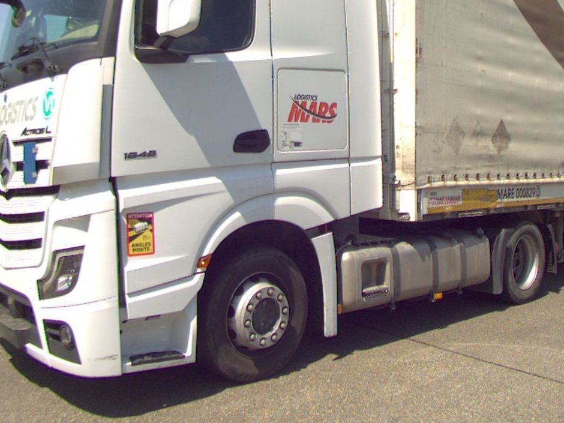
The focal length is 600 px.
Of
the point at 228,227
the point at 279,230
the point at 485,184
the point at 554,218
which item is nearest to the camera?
the point at 228,227

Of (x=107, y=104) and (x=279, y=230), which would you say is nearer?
(x=107, y=104)

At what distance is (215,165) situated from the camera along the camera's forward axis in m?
3.94

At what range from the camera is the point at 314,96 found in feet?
14.5

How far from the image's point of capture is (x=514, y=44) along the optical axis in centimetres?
614

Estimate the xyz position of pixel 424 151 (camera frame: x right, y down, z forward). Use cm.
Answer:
(124, -50, 516)

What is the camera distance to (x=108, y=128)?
11.5 feet

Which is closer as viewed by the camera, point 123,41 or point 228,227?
point 123,41

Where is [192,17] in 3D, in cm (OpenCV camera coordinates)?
(-55, -113, 355)

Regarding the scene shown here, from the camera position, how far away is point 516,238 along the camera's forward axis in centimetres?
626

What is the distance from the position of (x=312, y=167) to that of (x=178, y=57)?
134cm

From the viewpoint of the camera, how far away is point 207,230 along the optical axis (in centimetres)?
387

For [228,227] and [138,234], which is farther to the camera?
[228,227]

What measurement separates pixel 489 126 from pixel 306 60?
2428 mm

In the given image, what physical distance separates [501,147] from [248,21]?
10.2 feet

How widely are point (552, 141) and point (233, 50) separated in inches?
172

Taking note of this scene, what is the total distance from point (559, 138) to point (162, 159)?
5128 millimetres

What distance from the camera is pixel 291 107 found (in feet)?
14.1

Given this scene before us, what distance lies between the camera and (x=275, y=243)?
17.2ft

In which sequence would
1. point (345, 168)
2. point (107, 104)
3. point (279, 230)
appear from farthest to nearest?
point (279, 230) → point (345, 168) → point (107, 104)

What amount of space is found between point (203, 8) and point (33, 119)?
1565 millimetres

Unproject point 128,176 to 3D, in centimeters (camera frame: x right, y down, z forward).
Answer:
(-94, -21, 363)

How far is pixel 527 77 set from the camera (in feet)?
20.7
